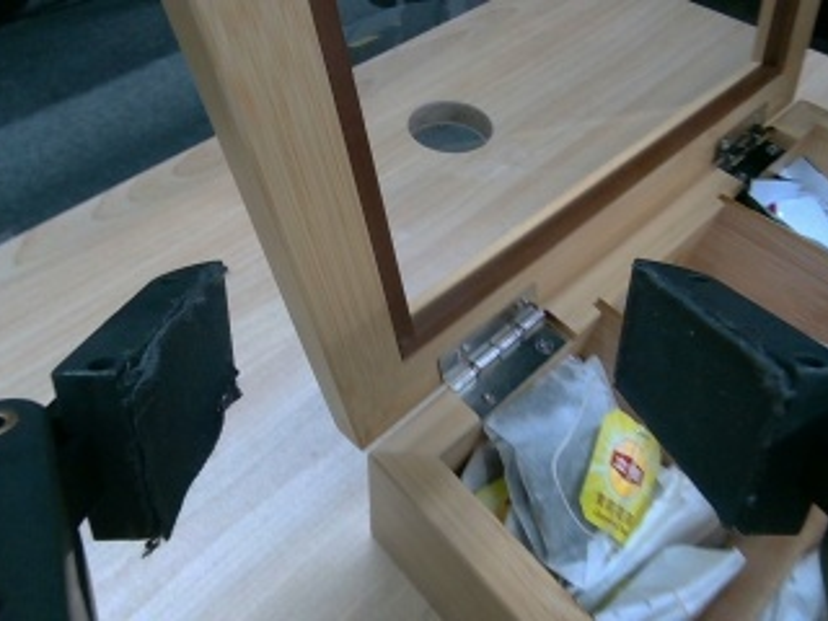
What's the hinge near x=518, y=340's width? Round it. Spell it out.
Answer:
two centimetres
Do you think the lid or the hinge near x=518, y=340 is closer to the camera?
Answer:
the lid
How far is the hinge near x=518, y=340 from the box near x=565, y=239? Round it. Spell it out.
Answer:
three centimetres
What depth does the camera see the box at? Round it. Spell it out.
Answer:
sixteen centimetres
